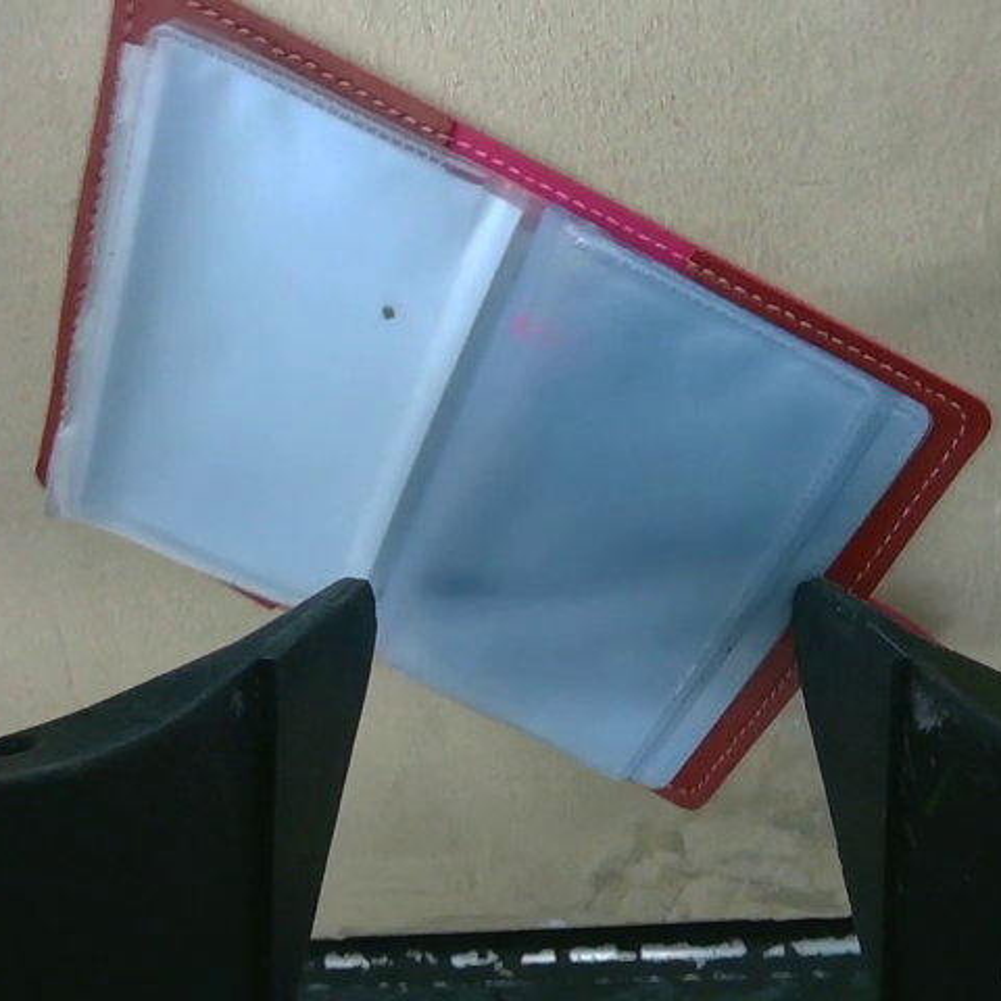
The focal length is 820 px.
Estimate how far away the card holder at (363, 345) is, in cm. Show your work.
True size ≈ 15.1 cm
Opposite edges: (78, 223), (787, 596)
Size in the image = sqrt((787 - 78)^2 + (596 - 223)^2) = 801 px
Distance from the camera = focal length * true size / size in the image = 820 * 15.1 / 801 = 15.5 cm
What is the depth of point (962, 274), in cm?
13.0
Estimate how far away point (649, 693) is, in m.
0.169
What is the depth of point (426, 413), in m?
0.148
